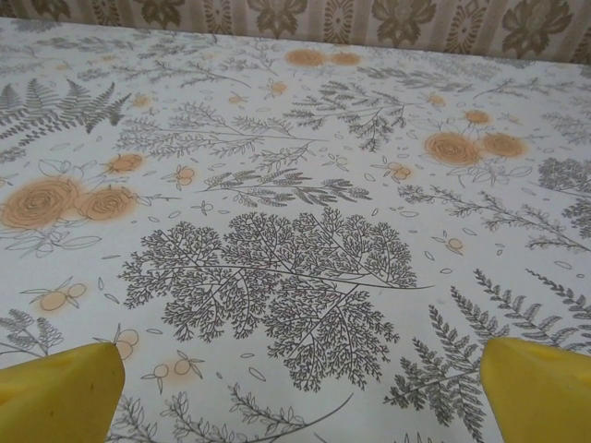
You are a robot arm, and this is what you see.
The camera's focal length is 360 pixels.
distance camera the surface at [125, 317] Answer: 17.3 centimetres
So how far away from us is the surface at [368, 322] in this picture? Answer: 17.5 centimetres
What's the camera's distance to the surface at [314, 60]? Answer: 36.0 centimetres
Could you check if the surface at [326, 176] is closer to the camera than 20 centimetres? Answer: no
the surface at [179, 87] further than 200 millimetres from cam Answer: yes
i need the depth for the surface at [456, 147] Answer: 27.1 centimetres
